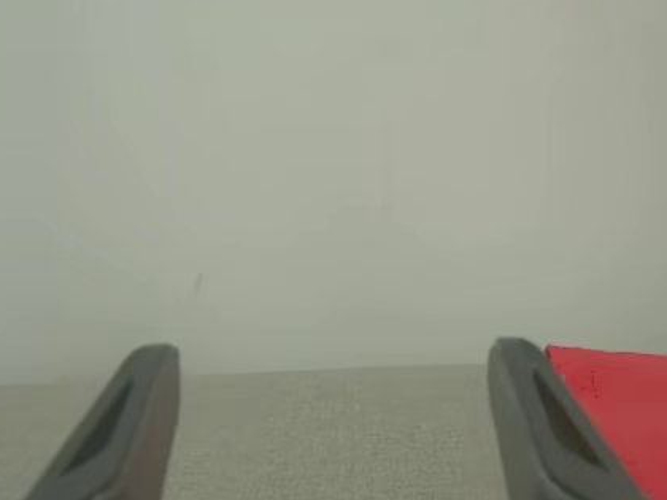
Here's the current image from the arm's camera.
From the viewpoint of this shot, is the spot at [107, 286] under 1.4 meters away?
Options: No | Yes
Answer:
Yes
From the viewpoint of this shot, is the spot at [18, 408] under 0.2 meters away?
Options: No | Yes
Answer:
No
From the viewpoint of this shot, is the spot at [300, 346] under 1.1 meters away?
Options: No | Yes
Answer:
Yes
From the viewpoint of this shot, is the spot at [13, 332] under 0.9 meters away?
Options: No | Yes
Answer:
Yes
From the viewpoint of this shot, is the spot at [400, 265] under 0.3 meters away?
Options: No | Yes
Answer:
No
